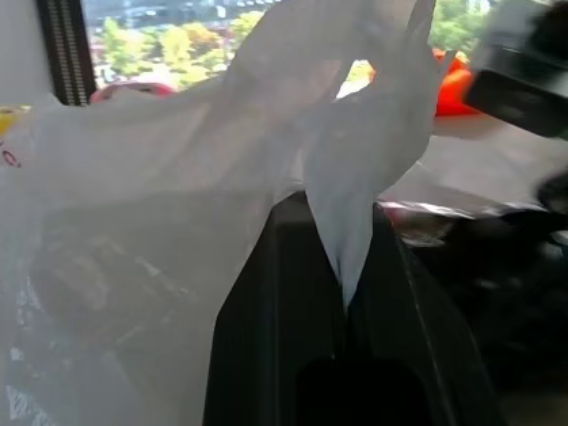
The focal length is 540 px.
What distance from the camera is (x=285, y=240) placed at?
73mm

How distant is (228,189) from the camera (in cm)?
10.9

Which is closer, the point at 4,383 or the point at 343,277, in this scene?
the point at 343,277

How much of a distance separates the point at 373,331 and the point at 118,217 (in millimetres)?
68

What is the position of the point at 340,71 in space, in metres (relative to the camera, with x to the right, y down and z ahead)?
(0.011, -0.027, 0.102)

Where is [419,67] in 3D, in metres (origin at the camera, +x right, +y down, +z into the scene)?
(0.023, -0.025, 0.091)

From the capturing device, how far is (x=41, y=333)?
0.102 m

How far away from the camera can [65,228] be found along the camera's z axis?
11.1 centimetres

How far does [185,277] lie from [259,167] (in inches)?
1.04

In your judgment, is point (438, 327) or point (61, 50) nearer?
point (438, 327)

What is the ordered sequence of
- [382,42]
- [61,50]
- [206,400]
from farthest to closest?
[61,50], [382,42], [206,400]

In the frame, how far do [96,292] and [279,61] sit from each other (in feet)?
0.193

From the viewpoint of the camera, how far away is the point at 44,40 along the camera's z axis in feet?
2.496

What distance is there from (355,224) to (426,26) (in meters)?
0.042

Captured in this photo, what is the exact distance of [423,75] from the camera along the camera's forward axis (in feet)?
0.294

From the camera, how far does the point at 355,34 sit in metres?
0.101

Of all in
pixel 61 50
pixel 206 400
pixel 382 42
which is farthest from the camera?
pixel 61 50

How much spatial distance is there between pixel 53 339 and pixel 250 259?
0.165 feet

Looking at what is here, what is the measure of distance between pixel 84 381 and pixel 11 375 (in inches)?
0.57

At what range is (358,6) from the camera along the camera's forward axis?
102 millimetres

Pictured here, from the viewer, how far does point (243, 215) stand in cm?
10.7

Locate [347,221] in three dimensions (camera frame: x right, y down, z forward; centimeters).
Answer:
(0.9, 0.1, 7.4)

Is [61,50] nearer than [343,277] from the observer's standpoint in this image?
No
